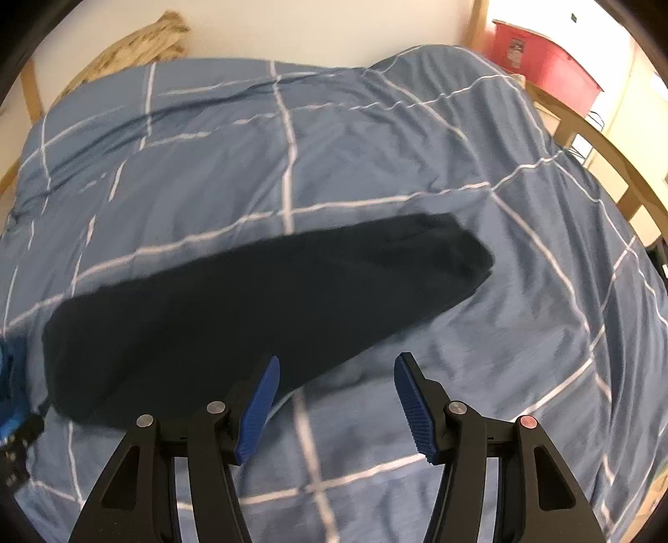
**Question:** Does the gap between the lens and pixel (474, 242) exceed 14cm? Answer yes or no.
**Answer:** Yes.

**Question:** Taking depth into account, what's the distance between pixel (474, 242) and pixel (196, 120) in centimetres?
**Answer:** 54.2

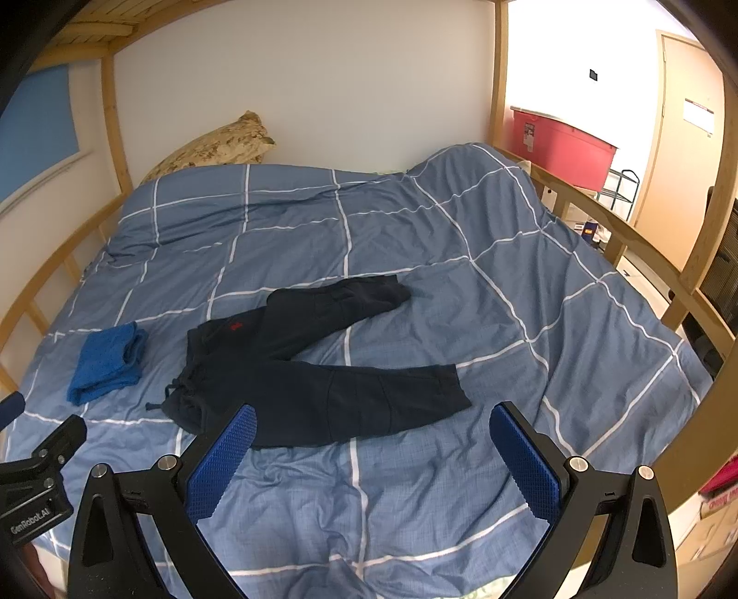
**Question:** Does the gap between the lens and pixel (284, 549) exceed 10cm? Answer yes or no.
**Answer:** Yes.

**Question:** Taking depth into account, what's the distance between pixel (284, 549) and pixel (514, 163) in centimetres?
**Answer:** 125.3

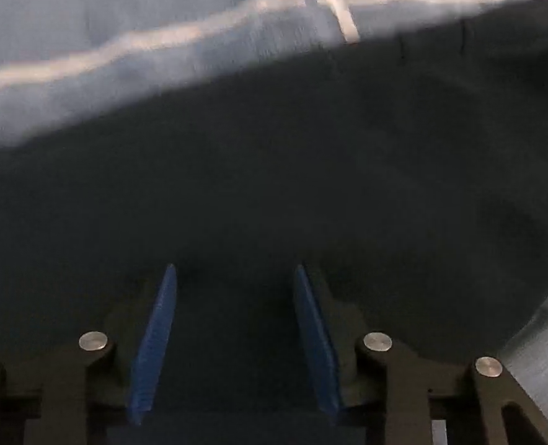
**Question:** Does the gap between the lens and pixel (213, 304) exceed 24cm? Answer yes or no.
**Answer:** No.

**Question:** Taking depth into account, what's the distance between pixel (260, 339) and pixel (199, 66) in centimetres?
**Answer:** 12.3

